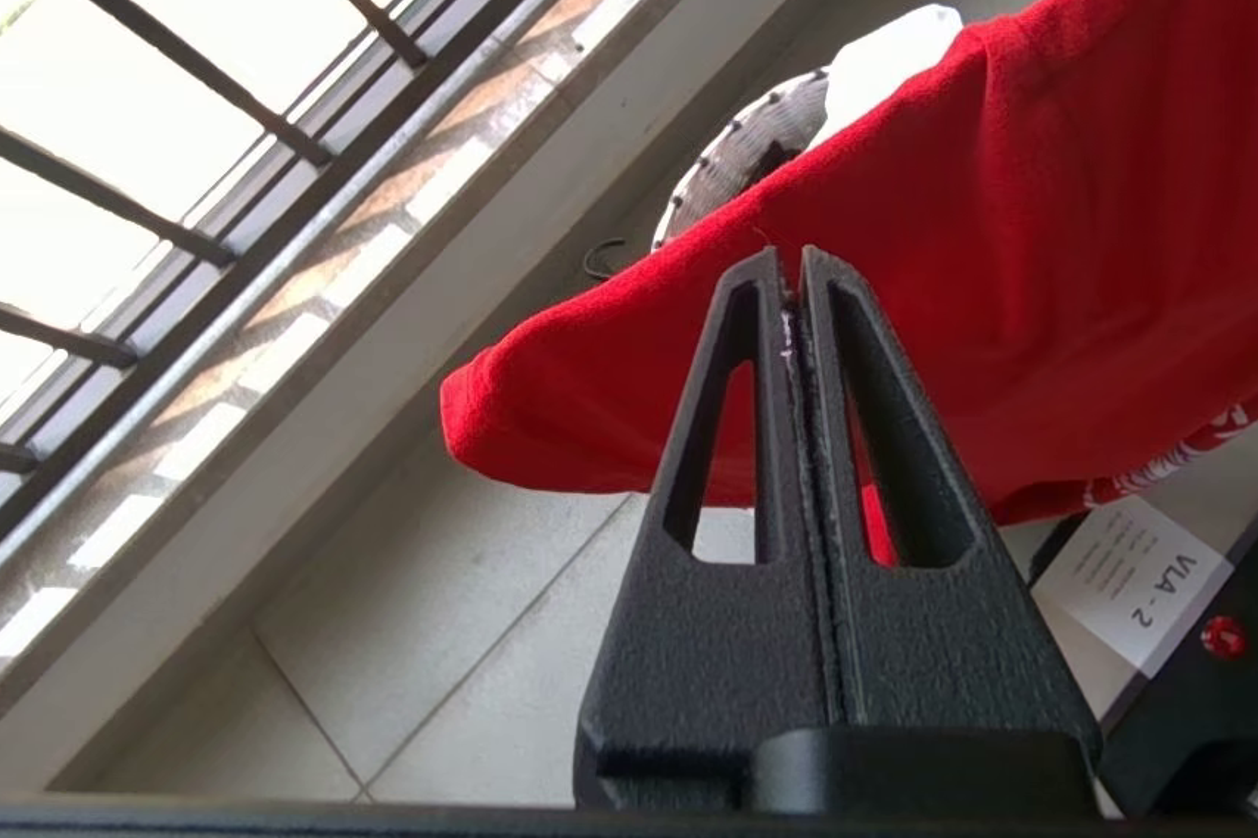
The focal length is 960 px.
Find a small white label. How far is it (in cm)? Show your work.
Location: (1132, 578)
Opposite edges: (1093, 632), (1174, 521)
Size in the image = sqrt((1174 - 1093)**2 + (632 - 521)**2) = 137 px
True size ~ 10.2 cm
Distance = focal length * true size / size in the image = 960 * 10.2 / 137 = 71.5 cm
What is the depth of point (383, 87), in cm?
91.3
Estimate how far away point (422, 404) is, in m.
1.137
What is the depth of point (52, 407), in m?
0.897
